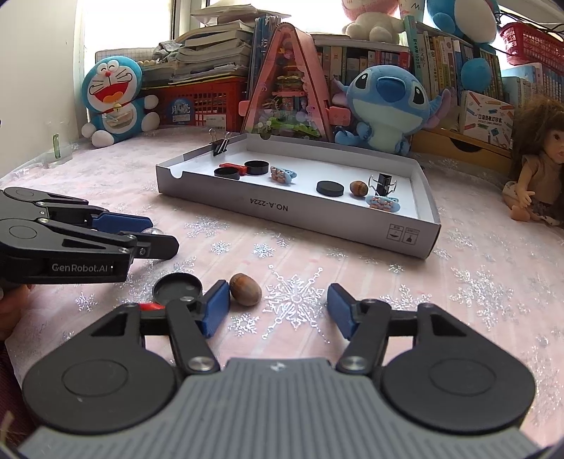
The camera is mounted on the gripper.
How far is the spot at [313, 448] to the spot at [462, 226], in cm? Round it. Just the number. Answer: 31
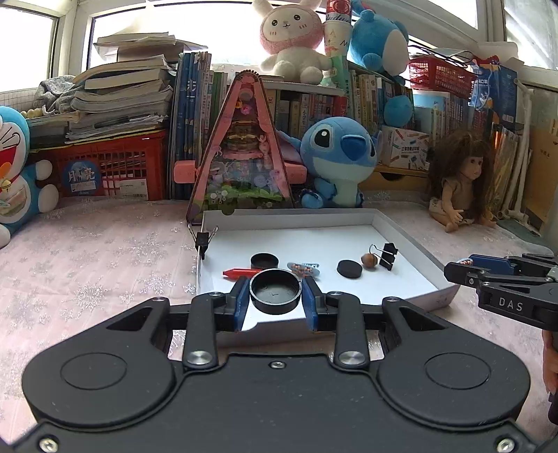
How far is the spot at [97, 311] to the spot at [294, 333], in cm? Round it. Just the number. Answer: 20
